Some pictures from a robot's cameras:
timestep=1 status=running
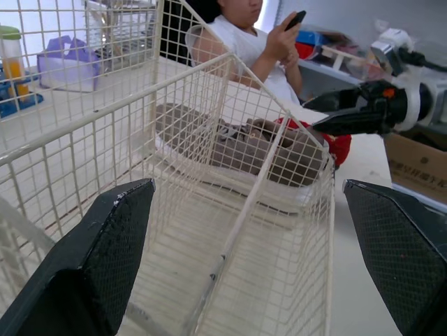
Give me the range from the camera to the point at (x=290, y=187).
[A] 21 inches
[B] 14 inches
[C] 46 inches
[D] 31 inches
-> B
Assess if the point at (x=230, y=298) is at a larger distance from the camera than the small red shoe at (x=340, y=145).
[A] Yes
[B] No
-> B
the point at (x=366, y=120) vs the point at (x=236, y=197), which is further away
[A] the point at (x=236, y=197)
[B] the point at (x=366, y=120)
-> A
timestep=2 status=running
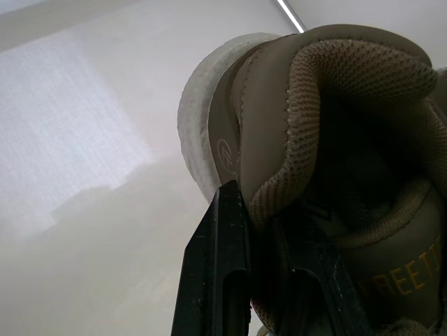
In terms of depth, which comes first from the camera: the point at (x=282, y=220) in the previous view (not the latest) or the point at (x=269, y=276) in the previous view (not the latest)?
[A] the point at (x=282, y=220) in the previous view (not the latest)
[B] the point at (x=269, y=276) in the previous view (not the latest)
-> B
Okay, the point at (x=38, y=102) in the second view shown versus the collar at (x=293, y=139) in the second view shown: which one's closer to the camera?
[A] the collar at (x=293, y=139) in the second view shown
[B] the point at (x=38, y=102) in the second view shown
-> A
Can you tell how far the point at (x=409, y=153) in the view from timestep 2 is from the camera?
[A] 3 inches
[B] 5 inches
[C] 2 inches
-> A
